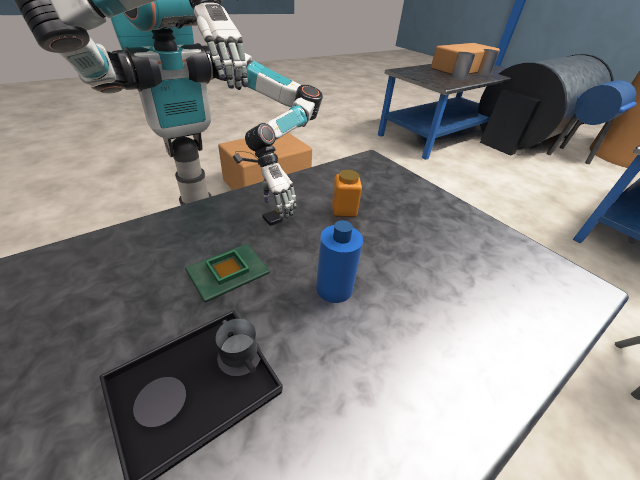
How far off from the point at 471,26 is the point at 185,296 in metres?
8.562

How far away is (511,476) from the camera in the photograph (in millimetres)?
1289

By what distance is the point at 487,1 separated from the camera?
21.397 feet

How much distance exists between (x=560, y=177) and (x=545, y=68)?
43.60 inches

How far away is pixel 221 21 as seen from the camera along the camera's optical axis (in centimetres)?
65.5

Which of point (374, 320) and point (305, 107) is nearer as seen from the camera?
point (374, 320)

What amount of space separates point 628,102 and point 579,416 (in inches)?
132.60

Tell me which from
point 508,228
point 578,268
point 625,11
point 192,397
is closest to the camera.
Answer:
point 192,397

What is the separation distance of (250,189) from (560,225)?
8.862 feet

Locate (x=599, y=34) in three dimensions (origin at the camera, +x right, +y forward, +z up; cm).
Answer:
(472.6, 539.4, 347.5)

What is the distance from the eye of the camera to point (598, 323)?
83.5 centimetres

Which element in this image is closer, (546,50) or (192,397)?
(192,397)

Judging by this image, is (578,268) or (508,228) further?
(508,228)

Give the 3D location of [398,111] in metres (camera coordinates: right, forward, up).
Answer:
(0.922, 3.749, 1.510)

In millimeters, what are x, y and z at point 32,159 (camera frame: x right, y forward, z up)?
(-2608, 2894, 730)

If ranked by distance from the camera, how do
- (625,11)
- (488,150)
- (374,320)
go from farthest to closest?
(625,11) > (488,150) > (374,320)

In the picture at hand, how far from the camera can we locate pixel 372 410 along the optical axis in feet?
2.073

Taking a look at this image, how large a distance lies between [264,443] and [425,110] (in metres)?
4.033

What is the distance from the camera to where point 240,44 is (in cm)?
67.2

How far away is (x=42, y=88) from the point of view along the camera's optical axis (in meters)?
4.295

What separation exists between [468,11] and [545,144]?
4714 mm

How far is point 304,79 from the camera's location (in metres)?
5.494

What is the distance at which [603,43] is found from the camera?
5394mm
